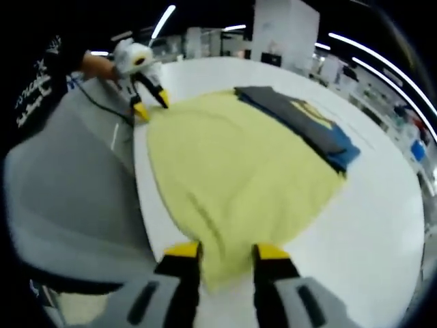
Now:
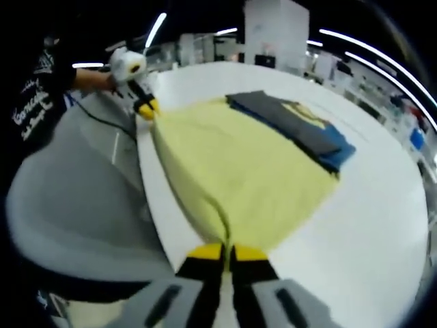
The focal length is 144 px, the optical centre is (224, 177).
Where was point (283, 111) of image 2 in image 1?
[292, 108]
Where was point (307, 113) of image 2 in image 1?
[314, 112]
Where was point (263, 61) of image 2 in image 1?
[269, 59]
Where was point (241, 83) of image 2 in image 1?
[247, 78]
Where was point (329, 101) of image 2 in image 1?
[334, 103]
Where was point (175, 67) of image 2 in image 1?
[179, 59]
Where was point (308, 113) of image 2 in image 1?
[315, 112]
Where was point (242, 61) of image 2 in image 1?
[248, 57]
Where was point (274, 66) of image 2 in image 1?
[279, 65]
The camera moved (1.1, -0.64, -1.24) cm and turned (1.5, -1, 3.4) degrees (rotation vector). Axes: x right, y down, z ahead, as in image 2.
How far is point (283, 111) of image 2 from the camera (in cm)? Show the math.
Same point in image 1: (292, 108)
Lens distortion: too large to triangulate
Depth ≈ 32.4 cm
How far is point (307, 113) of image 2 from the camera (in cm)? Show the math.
Same point in image 1: (314, 112)
Lens distortion: too large to triangulate
Depth ≈ 33.0 cm
